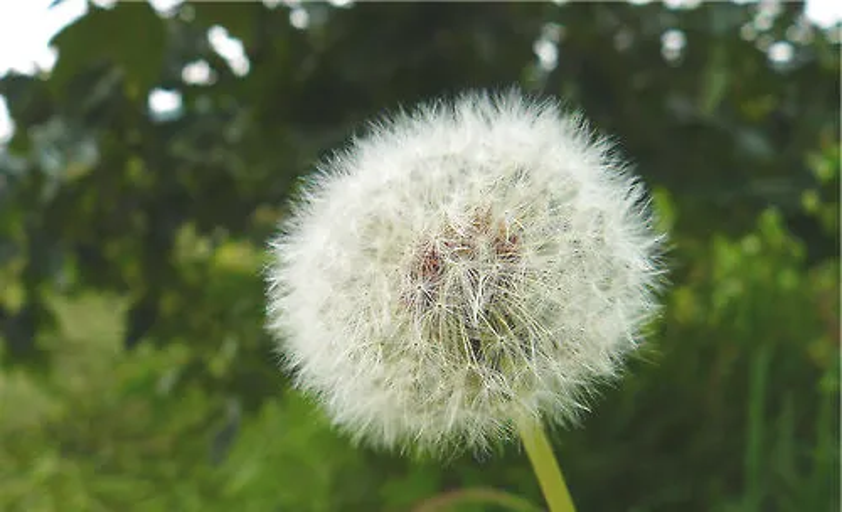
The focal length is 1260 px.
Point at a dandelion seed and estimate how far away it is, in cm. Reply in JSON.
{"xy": [463, 275], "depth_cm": 13.4}
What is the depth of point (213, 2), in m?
0.185
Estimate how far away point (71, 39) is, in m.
0.180
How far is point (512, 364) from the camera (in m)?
0.134
